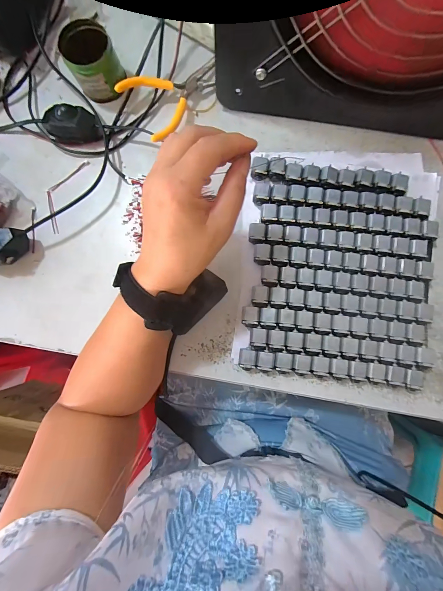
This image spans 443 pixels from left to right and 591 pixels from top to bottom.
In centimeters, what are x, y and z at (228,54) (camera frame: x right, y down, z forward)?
(0.7, -24.8, 28.4)

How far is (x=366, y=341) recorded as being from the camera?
29.9 centimetres

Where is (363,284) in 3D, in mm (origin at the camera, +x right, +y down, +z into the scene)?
(156, -12, 303)

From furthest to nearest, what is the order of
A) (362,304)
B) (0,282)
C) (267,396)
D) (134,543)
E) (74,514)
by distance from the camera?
(267,396)
(0,282)
(362,304)
(74,514)
(134,543)

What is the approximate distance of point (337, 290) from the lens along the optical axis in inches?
12.00

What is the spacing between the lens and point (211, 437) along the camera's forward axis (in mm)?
400

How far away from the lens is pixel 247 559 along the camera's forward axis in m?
0.175

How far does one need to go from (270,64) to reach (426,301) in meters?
0.302

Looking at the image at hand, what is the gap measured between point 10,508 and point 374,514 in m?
0.265

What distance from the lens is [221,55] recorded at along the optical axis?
28.6 cm

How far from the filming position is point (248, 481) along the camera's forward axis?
0.211 metres

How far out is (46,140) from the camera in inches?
13.33

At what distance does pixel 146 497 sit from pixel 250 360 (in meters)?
0.155

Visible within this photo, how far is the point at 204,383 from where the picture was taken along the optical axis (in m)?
0.428

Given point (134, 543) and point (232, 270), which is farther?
point (232, 270)

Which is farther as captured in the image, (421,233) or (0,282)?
(0,282)

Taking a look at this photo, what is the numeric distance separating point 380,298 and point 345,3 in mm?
263

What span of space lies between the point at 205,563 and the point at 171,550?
0.022 meters

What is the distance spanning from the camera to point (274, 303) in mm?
303

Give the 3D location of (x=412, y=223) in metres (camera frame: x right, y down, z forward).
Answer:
(0.211, -0.080, 0.305)

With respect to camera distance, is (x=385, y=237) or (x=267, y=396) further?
(x=267, y=396)

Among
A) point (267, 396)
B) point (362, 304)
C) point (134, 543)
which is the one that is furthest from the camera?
point (267, 396)

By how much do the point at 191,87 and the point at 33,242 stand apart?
26.3cm
